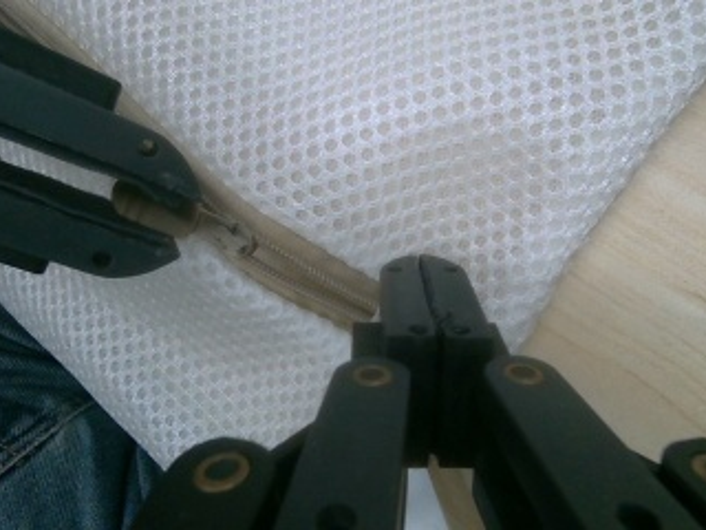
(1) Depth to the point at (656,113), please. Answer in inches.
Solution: The point at (656,113) sits about 3.9 in away.
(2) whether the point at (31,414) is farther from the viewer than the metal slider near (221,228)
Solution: Yep.
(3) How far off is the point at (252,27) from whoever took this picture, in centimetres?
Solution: The depth is 13.3 cm.
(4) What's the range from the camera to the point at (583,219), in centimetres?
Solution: Approximately 10.3 cm.
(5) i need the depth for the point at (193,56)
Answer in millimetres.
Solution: 137 mm from the camera.
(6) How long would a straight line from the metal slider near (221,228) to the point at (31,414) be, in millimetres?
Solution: I'd say 162 mm.
